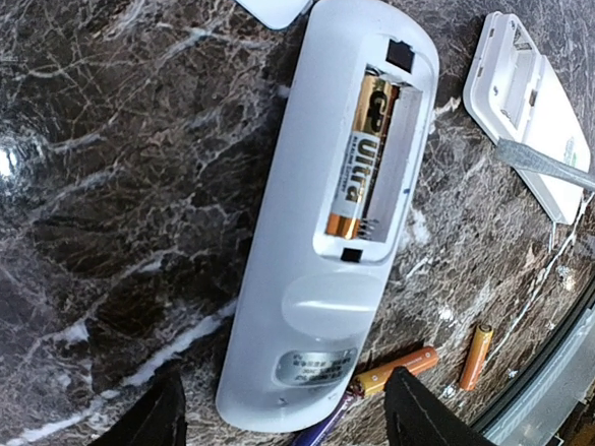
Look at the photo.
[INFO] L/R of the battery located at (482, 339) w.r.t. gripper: Right.
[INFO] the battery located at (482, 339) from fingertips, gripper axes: Right: 10.9 cm, then down: 4.6 cm, then forward: 5.3 cm.
